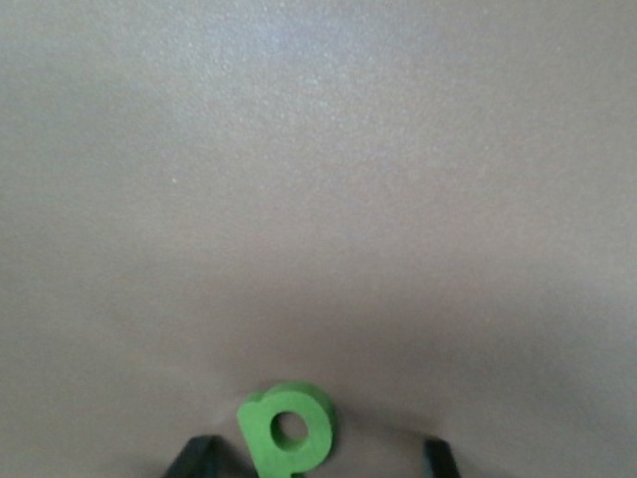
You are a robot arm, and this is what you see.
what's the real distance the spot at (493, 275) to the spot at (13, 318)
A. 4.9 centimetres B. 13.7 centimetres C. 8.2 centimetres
B
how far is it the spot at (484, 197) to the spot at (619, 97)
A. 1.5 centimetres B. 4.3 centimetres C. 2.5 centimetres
B
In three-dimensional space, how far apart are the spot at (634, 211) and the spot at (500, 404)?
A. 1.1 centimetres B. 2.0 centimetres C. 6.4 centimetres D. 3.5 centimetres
C
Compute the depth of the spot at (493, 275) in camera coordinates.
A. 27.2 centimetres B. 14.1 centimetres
B
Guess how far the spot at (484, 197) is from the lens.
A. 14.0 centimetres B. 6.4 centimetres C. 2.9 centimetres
A
